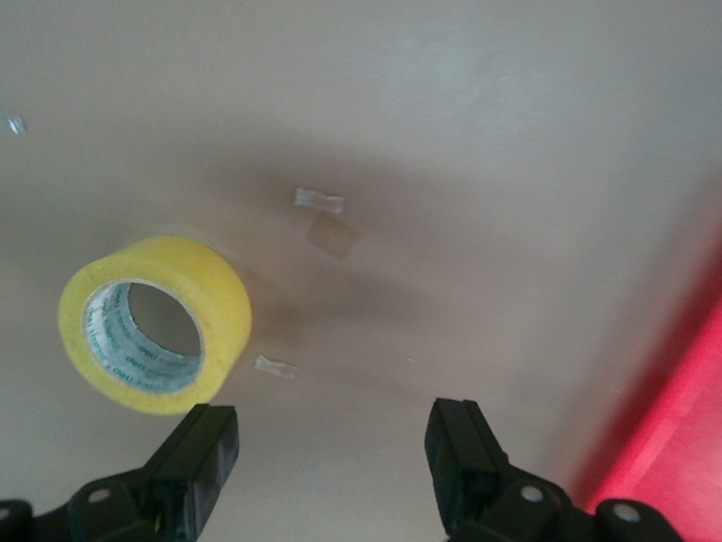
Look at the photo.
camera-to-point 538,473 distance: 34.1 centimetres
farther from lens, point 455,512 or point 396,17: point 396,17
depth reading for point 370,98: 26.0 centimetres
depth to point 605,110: 25.5 centimetres
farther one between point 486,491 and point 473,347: point 473,347
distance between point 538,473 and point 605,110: 26.8 centimetres
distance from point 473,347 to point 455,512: 16.9 centimetres
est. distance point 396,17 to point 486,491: 24.1 centimetres
